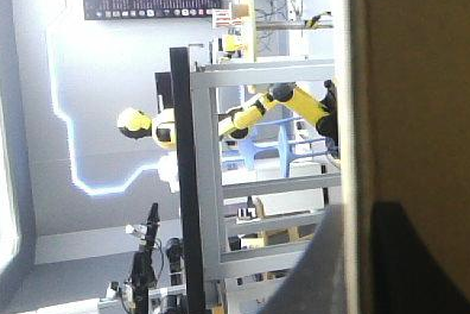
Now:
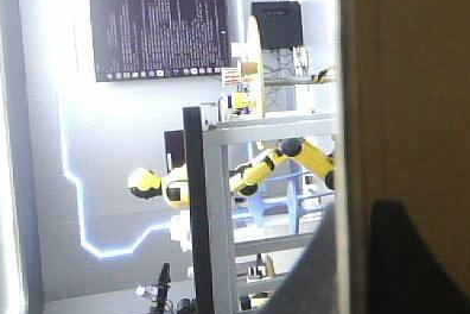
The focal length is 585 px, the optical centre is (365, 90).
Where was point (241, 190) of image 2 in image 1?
[232, 134]
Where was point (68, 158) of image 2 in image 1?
[58, 96]
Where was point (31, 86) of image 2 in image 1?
[19, 21]
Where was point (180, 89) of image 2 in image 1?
[171, 30]
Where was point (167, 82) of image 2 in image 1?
[158, 22]
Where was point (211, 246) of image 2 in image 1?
[199, 189]
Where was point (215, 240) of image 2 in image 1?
[203, 183]
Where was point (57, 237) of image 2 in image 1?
[48, 173]
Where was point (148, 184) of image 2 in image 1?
[138, 125]
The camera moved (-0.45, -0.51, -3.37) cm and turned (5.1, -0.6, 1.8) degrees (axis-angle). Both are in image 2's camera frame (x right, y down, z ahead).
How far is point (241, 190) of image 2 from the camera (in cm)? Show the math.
Match in image 1: (232, 134)
Lens distortion: small
With the camera's turn undone = (232, 134) rotated by (-5.1, 0.6, -1.8) degrees = (239, 191)
Parallax in x = 239 - 241 = -2 px, too small to triangulate
Depth ~ 349.7 cm
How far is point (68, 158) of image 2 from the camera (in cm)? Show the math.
Match in image 1: (58, 96)
Lens distortion: small
With the camera's turn undone = (58, 96) rotated by (-5.1, 0.6, -1.8) degrees = (65, 158)
Parallax in x = 65 - 68 = -3 px, too small to triangulate
Depth ~ 484.9 cm
